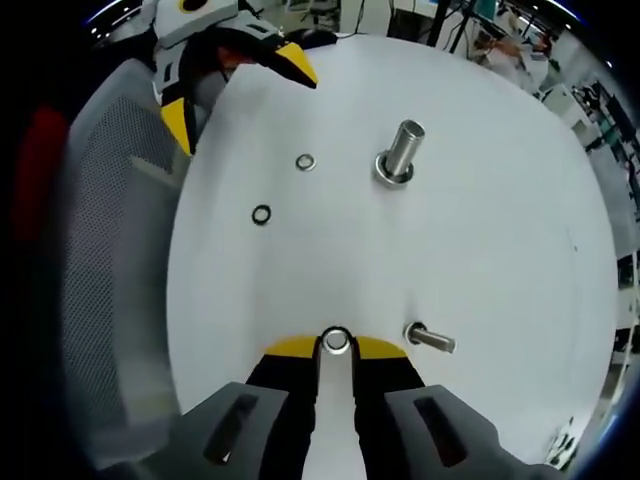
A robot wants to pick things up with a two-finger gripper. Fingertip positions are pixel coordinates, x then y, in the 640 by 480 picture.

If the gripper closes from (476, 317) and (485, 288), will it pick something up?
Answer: No

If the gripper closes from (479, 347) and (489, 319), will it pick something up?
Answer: No

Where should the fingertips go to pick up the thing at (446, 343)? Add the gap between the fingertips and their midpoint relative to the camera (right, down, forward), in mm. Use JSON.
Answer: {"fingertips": [[422, 353], [436, 322]], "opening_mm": 24, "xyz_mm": [71, 65, 124]}

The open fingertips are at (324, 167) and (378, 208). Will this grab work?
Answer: No

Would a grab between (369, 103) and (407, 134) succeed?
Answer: No

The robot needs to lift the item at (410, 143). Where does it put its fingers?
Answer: [[378, 142], [424, 165]]

